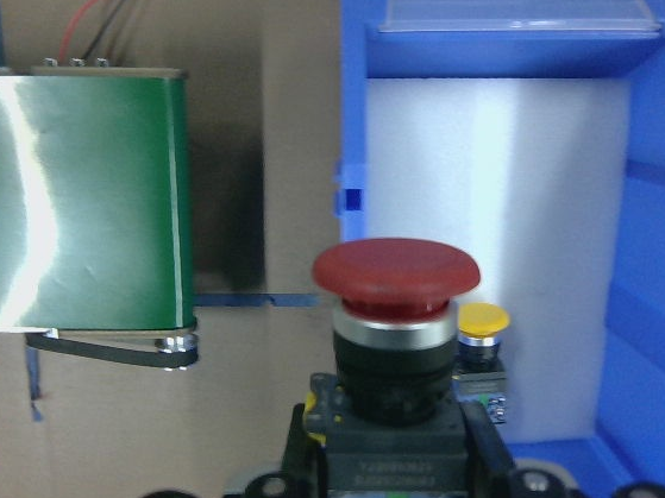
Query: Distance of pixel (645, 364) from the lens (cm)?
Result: 34.2 centimetres
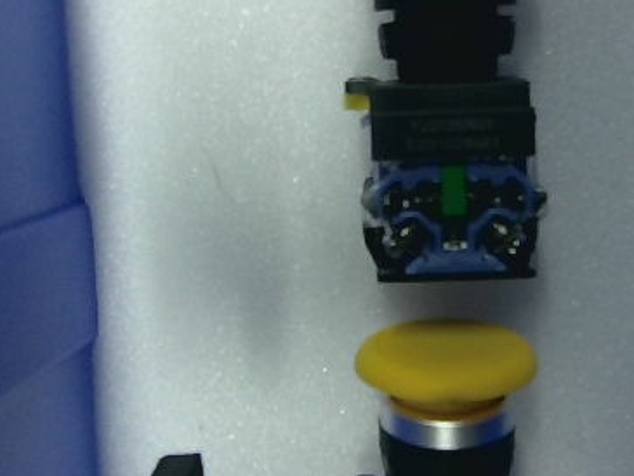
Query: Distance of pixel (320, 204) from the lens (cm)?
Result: 19.1 centimetres
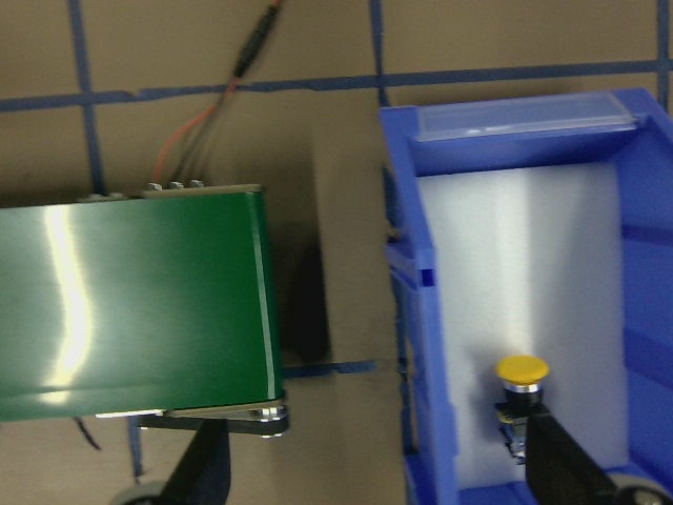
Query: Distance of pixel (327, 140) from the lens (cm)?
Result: 40.4 centimetres
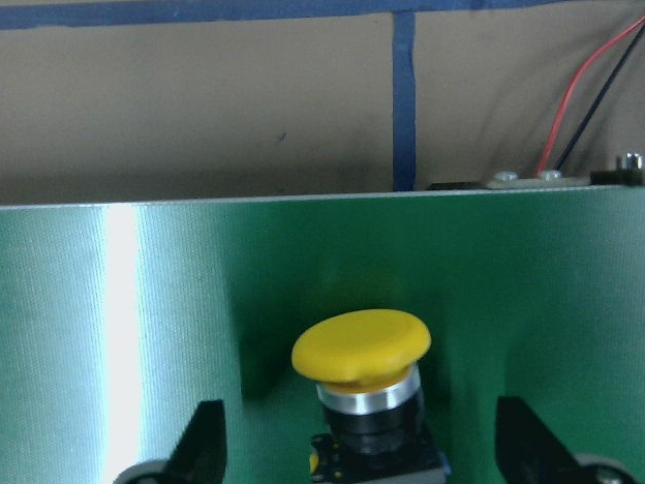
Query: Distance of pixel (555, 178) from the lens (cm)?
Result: 16.0 centimetres
